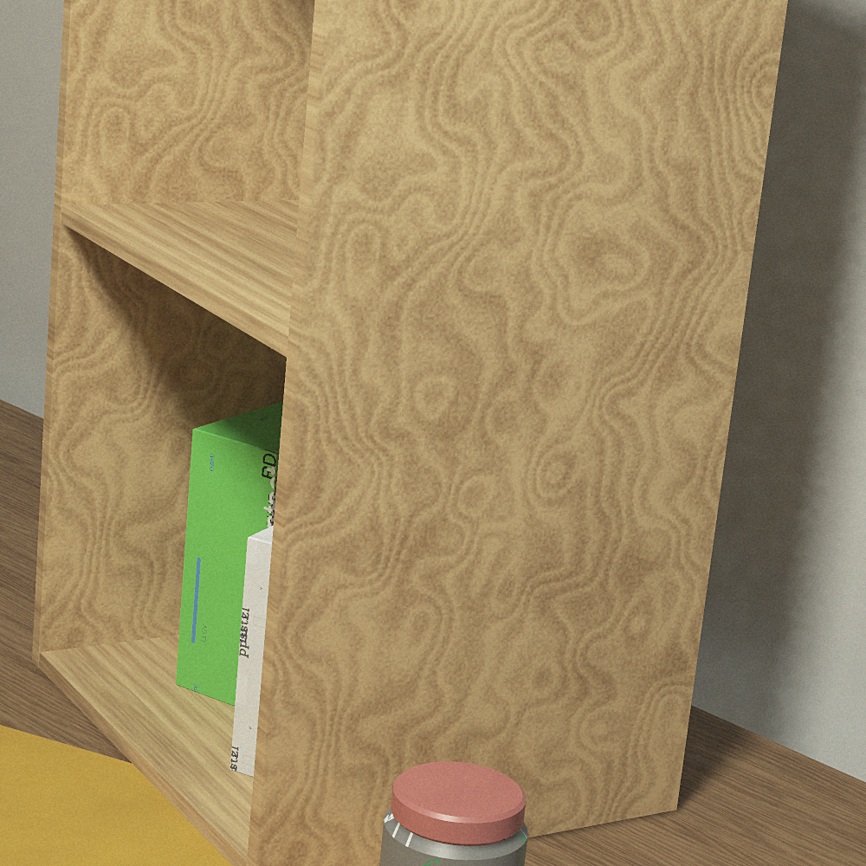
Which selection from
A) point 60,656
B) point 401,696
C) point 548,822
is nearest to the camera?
point 401,696

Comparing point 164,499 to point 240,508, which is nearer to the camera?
point 240,508

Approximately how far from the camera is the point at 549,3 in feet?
3.898

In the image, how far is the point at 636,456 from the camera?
130.6 cm

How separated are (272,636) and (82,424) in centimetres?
31.4

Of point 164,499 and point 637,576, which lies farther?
point 164,499

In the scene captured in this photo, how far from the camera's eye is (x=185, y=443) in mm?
1522

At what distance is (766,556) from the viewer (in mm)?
1605

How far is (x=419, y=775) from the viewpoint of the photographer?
1156mm

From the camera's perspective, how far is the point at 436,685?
1283 millimetres

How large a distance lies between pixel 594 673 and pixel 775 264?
1.190 ft

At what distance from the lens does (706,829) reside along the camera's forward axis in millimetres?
1388

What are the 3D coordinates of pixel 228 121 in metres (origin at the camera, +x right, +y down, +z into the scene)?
(-0.128, -0.195, 1.468)

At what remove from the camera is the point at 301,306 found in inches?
45.96

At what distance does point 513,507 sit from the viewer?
4.177 feet

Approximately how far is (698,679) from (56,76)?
32.73 inches

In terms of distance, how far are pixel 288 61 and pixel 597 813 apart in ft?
1.653

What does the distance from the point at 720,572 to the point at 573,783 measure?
0.321m

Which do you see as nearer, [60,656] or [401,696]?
[401,696]

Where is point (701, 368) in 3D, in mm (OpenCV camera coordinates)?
(150, -36, 1312)

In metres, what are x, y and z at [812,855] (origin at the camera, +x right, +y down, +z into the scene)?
(0.221, 0.246, 1.369)

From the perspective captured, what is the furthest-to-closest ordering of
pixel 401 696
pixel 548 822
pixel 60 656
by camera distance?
pixel 60 656 → pixel 548 822 → pixel 401 696

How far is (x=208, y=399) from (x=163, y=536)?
95mm
